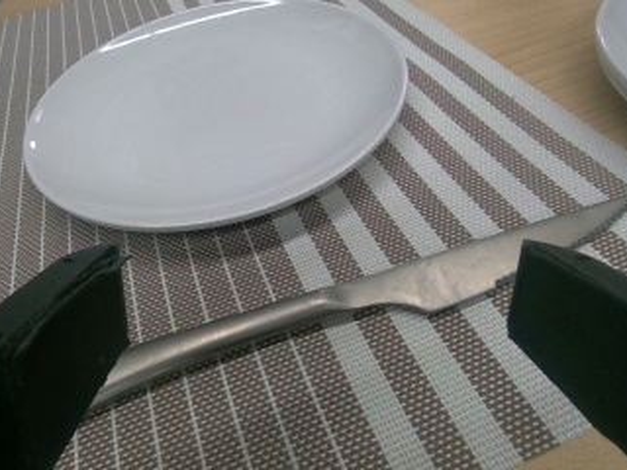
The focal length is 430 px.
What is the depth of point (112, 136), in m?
0.229
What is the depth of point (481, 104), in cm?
21.1
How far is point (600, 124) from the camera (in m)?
0.191
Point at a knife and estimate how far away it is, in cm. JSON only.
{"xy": [432, 282], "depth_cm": 15.1}
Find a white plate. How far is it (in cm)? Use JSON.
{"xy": [222, 112], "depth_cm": 23.1}
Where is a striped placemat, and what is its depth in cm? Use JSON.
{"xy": [386, 388], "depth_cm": 13.2}
